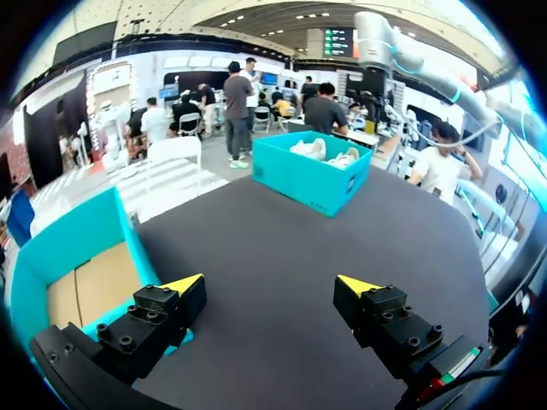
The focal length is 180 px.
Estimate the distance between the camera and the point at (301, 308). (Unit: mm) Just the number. 260
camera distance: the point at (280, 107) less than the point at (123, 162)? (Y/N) N
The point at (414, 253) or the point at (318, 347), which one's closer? point at (318, 347)
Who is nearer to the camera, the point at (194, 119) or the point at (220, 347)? point at (220, 347)
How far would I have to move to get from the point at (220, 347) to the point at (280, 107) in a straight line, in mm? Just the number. 5774
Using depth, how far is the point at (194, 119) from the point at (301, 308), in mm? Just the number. 4125
